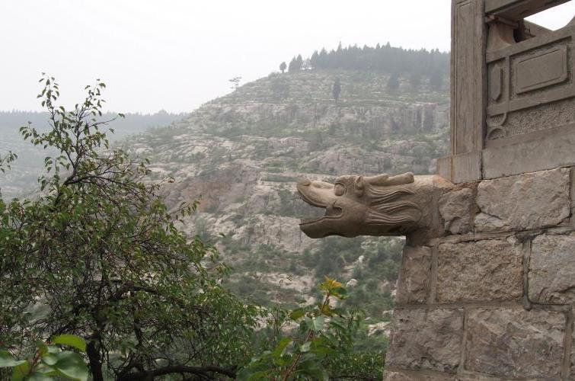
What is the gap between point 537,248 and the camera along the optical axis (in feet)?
8.89

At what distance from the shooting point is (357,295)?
37719 mm

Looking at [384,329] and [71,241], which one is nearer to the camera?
[71,241]

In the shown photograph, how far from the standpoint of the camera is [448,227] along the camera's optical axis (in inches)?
123

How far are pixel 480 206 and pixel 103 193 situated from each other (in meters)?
5.84

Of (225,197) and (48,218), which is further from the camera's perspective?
(225,197)

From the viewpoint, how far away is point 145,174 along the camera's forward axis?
8.42m

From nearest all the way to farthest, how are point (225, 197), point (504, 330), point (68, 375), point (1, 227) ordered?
point (68, 375)
point (504, 330)
point (1, 227)
point (225, 197)

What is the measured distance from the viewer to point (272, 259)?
51.0 m

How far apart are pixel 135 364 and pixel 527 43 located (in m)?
6.00

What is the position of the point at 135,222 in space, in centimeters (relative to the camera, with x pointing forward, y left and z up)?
(746, 174, -36)

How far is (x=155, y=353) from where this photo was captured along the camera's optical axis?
784 cm

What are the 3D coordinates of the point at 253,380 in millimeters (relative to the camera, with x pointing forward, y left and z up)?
(2898, 153, -850)

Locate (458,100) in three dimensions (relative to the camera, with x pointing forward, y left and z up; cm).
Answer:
(320, -84, 44)

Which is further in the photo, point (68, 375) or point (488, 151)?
point (488, 151)

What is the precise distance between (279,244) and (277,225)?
2.63m

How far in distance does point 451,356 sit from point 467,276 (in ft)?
1.23

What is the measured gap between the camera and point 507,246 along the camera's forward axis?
2.83 meters

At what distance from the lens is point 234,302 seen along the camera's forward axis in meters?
8.13

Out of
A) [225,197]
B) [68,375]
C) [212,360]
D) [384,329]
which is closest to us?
[68,375]

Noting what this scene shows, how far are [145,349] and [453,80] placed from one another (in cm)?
532

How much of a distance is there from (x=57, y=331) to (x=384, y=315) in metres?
28.2

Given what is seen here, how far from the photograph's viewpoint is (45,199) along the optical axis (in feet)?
24.3
